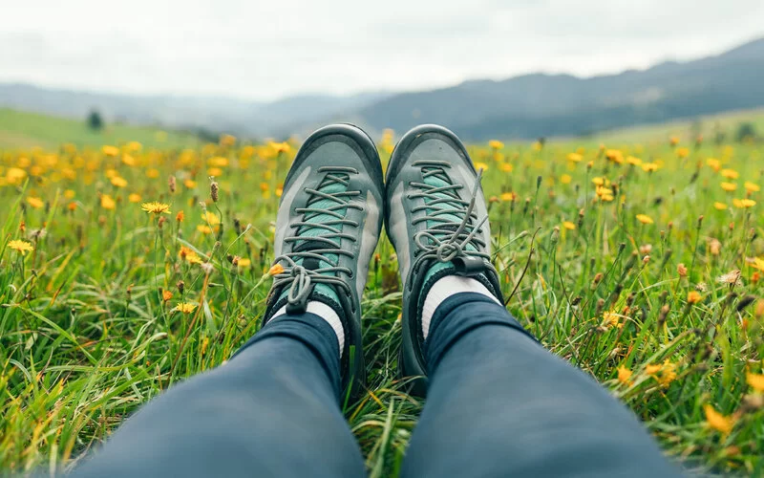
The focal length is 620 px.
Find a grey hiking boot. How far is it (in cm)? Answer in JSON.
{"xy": [329, 233], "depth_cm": 64.5}
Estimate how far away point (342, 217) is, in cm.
68.0
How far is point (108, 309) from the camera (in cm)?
61.2
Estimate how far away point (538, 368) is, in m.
0.369
